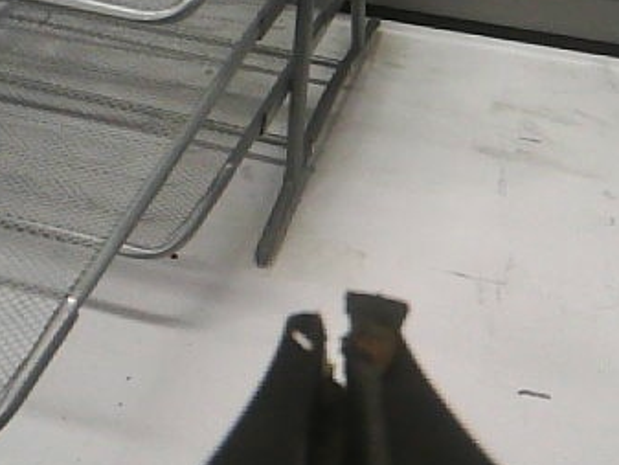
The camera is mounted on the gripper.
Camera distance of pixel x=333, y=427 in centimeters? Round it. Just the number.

9

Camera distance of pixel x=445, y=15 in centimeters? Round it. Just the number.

69

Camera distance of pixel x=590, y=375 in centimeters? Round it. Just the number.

45

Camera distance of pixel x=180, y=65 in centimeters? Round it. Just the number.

63

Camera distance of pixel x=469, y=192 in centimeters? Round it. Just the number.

55

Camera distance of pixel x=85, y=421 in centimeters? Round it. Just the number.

42

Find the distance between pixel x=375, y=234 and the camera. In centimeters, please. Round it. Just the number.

52

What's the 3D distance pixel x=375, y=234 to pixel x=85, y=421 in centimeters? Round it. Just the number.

19

